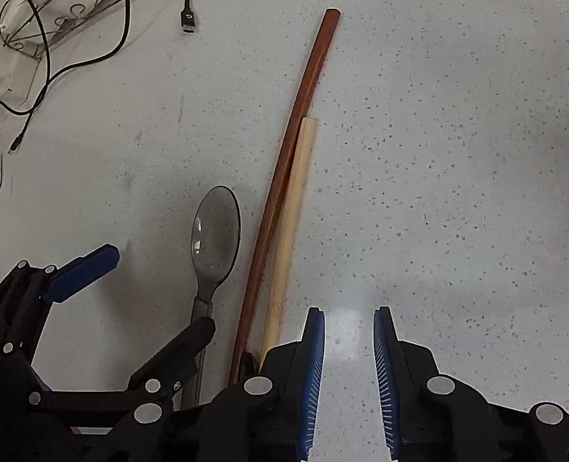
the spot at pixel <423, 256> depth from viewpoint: 145 mm.
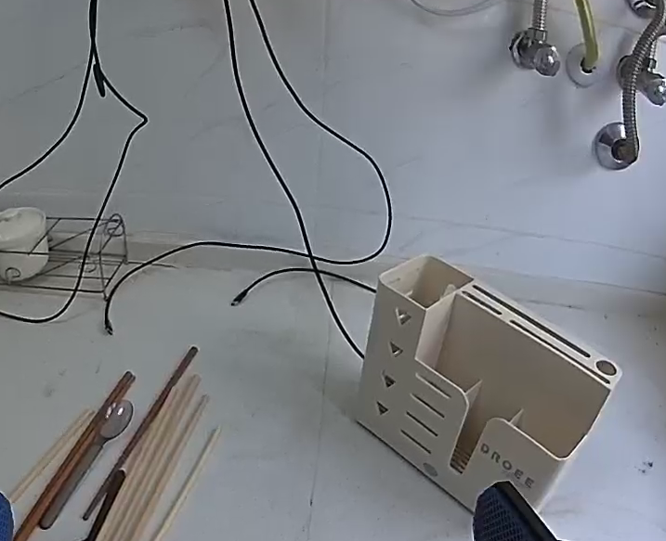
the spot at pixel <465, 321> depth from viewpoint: 475 mm.
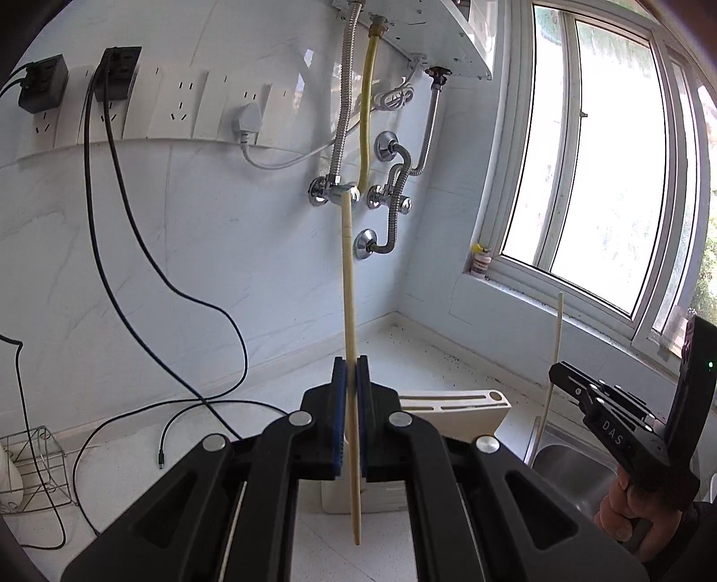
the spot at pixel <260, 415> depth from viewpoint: 408 mm.
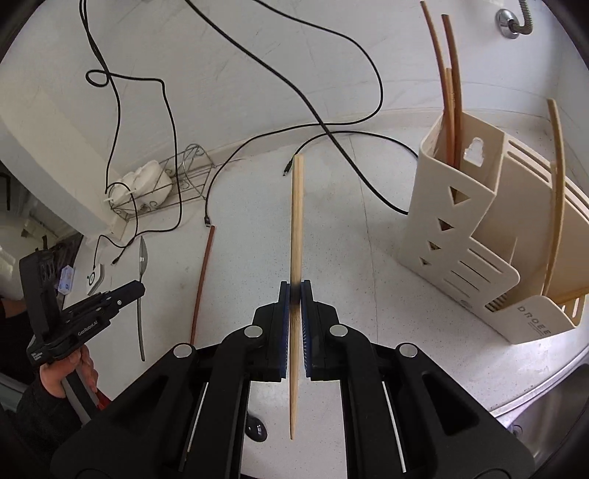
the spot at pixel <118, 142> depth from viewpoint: 399 mm.
